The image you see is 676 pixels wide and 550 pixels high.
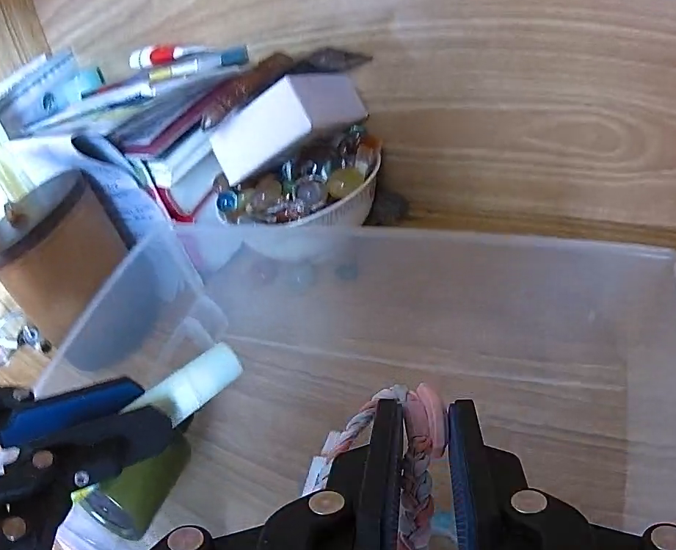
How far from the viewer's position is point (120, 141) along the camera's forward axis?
0.793 feet

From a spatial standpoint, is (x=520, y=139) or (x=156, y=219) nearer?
(x=520, y=139)

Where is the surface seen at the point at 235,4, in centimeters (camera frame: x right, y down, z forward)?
(-8.0, -18.9, 27.6)

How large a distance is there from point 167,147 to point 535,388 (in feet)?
0.804

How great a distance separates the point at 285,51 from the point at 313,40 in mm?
24

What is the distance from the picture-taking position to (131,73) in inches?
14.08

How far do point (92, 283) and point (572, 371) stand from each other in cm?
27.4

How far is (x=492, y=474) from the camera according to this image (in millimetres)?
82

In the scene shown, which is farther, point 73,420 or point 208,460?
point 208,460

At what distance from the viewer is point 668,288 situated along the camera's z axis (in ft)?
0.434

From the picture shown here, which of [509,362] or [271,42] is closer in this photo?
[509,362]

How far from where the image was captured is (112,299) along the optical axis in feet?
0.696

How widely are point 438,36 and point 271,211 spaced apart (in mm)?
141

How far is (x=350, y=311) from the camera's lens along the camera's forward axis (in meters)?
0.247

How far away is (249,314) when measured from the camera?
275 millimetres

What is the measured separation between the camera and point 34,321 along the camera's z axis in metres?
0.257

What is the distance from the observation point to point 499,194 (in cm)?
28.6

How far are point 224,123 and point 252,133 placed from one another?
0.83 inches

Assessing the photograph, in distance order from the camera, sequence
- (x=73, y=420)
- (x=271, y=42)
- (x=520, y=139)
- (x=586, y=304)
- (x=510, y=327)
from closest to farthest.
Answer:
(x=73, y=420)
(x=586, y=304)
(x=510, y=327)
(x=520, y=139)
(x=271, y=42)

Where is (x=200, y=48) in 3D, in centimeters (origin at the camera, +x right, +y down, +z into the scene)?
(-11.0, -17.0, 30.5)

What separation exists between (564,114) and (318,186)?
15.0cm

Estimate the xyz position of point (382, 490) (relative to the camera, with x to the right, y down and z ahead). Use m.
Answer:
(0.007, 0.041, 0.080)

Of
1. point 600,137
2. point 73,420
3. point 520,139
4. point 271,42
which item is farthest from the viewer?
point 271,42
